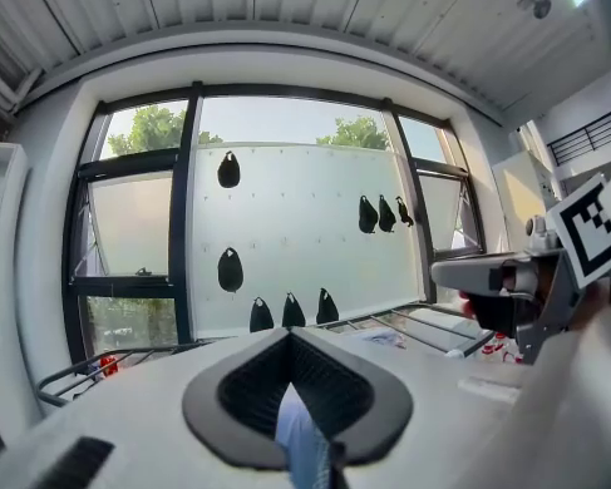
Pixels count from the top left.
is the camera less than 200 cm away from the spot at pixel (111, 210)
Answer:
yes
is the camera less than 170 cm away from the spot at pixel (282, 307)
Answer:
yes
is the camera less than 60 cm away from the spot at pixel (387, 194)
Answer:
no
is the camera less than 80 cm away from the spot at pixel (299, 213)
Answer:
no
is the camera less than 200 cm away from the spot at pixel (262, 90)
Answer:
yes
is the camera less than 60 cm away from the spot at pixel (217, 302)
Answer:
no
